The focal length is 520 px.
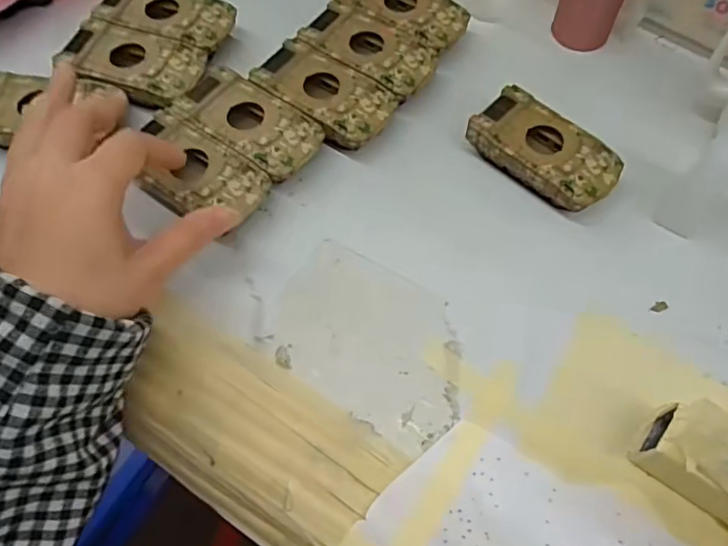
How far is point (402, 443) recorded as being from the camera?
0.896ft

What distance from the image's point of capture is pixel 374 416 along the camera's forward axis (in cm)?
28.2

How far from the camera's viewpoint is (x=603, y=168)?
0.330m

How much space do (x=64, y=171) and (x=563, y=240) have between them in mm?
273

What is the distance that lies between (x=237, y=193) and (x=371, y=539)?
0.214 metres

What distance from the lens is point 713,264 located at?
12.57 inches

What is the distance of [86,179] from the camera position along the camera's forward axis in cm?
25.9

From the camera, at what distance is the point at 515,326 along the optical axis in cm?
30.2

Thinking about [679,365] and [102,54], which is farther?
[102,54]

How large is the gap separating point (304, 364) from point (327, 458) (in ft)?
0.188

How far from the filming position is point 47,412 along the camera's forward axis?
0.226 metres

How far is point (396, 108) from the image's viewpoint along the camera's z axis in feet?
1.205

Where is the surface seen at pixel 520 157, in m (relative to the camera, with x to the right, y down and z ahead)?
(0.100, -0.073, 0.335)

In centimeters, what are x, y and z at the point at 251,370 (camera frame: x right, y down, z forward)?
(-6.3, 5.5, 29.3)

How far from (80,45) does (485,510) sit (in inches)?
15.95

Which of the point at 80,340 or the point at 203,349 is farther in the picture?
the point at 203,349

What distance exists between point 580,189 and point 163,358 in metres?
0.266

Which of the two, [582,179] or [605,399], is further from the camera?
[582,179]

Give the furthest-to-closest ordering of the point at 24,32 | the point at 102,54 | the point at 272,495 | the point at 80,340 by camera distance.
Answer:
1. the point at 24,32
2. the point at 102,54
3. the point at 272,495
4. the point at 80,340

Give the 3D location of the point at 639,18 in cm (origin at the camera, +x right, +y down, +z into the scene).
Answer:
(21.0, -19.2, 40.4)

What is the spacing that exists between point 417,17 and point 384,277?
0.676ft

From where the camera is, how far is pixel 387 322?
30.9cm

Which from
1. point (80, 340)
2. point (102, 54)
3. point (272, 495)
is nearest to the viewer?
point (80, 340)
